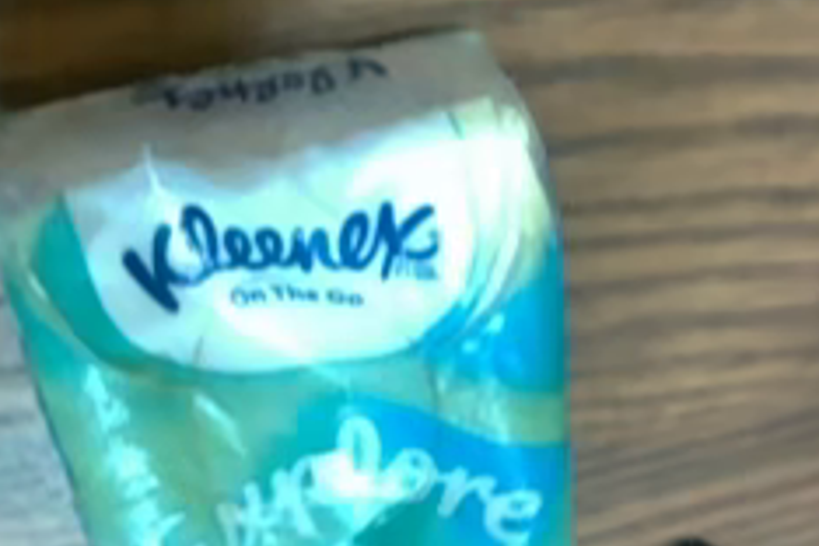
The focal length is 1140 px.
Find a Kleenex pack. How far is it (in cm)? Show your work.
Location: (278, 246)
Endpoints: (62, 444), (563, 328)
Apparent size = sqrt((563 - 62)**2 + (444 - 328)**2) = 514 px
True size ~ 5.0 cm
Distance = focal length * true size / apparent size = 1140 * 5.0 / 514 = 11.1 cm
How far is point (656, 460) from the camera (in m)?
0.158
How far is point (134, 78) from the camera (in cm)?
12.0
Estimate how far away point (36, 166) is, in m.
0.104
